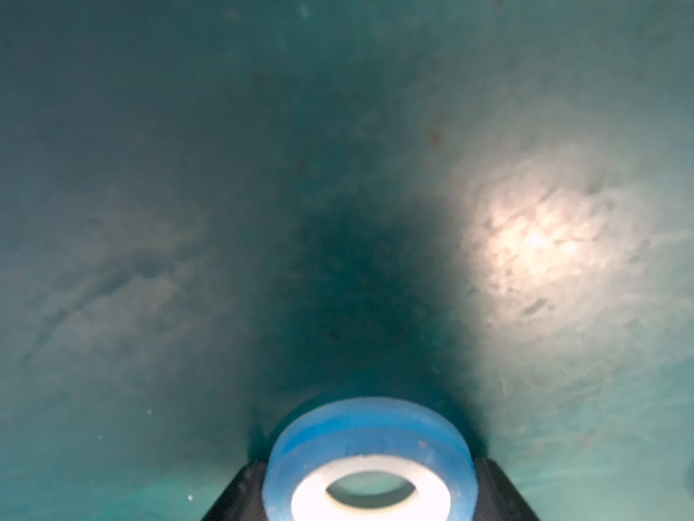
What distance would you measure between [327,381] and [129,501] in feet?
0.24

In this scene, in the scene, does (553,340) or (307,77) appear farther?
(553,340)

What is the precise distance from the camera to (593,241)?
0.06 meters

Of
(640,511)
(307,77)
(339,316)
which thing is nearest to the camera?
(307,77)

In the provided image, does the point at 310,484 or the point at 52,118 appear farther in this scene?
the point at 310,484

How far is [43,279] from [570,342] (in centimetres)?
10.4

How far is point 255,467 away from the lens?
91 mm

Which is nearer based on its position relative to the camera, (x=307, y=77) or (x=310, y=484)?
(x=307, y=77)

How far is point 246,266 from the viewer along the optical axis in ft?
0.22

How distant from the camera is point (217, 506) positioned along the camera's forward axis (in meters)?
0.08

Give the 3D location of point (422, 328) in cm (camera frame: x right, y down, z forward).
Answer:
(1.6, 1.3, 7.3)

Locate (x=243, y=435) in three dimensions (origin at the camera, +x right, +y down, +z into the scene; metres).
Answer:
(-0.025, 0.040, 0.091)

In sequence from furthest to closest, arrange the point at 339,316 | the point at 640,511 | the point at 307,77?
the point at 640,511, the point at 339,316, the point at 307,77

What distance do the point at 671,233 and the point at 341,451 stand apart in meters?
0.08

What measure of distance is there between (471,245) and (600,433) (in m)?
0.07

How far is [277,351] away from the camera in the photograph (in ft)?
0.25

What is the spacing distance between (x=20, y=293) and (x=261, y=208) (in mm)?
50

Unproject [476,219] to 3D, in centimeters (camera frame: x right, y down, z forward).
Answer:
(2.3, -0.7, 6.1)

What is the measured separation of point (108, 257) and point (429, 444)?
74 mm

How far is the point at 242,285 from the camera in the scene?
0.07 m

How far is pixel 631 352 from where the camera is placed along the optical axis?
74mm

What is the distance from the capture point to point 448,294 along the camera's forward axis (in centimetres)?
6.8

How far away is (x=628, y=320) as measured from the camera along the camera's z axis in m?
0.07
